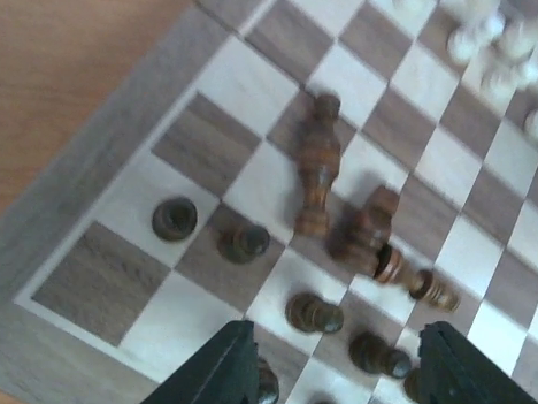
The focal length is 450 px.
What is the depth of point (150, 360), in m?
0.149
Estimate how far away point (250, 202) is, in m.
0.171
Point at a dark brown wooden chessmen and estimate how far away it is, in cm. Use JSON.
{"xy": [320, 154], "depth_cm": 17.0}
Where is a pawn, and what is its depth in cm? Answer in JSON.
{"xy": [371, 353], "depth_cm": 16.8}
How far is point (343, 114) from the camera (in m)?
0.193
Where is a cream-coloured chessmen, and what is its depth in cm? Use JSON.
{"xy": [466, 43], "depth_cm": 21.6}
